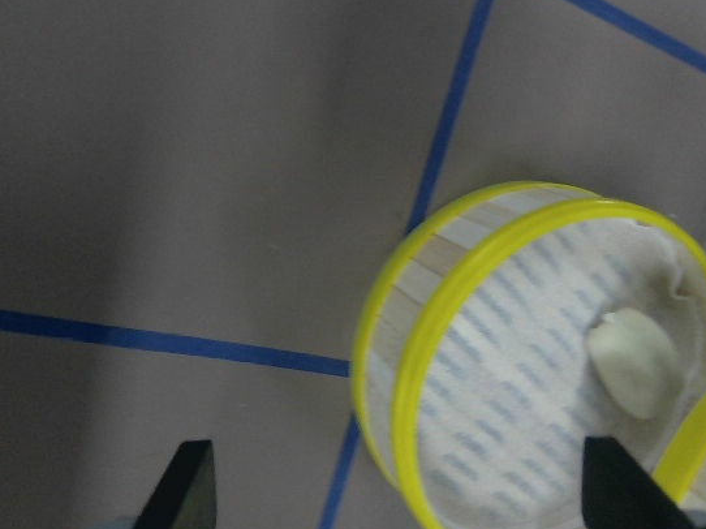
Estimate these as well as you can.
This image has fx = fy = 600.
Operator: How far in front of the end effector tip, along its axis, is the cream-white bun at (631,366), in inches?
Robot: approximately 6.3 in
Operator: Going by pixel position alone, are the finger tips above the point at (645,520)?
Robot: yes
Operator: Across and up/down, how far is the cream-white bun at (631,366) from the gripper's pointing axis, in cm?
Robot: right 13.8 cm, then down 3.0 cm
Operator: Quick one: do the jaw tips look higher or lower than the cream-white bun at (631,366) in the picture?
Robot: lower
